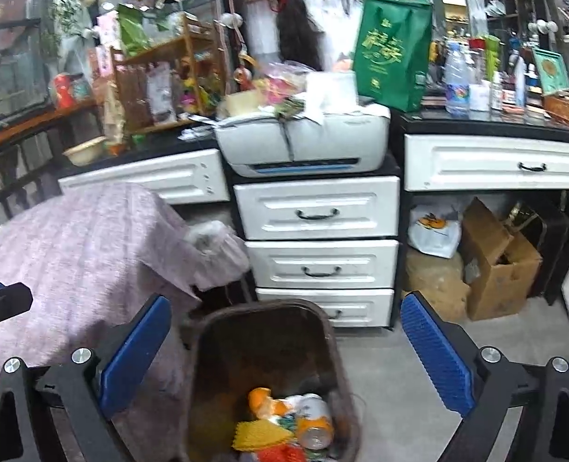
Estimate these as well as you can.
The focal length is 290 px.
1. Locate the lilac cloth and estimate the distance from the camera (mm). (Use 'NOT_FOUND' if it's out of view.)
x=90, y=250, 350 millimetres
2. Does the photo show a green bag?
yes
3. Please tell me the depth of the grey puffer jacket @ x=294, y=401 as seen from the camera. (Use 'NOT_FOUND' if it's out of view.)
NOT_FOUND
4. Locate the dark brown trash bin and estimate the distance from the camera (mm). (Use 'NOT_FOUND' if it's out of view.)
x=211, y=362, 427 millimetres
